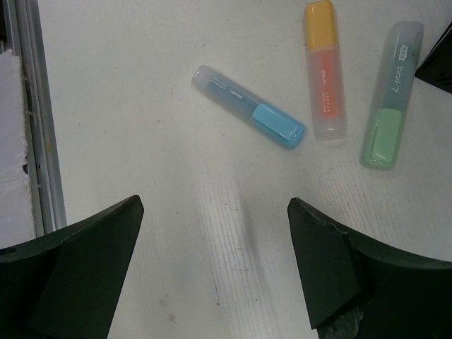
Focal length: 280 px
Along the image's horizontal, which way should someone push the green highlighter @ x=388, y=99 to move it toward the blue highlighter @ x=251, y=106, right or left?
Left
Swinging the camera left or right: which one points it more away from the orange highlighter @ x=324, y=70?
Left
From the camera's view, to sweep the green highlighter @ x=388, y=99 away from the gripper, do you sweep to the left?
No
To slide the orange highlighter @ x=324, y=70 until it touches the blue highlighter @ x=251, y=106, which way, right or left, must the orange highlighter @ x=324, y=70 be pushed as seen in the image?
Left
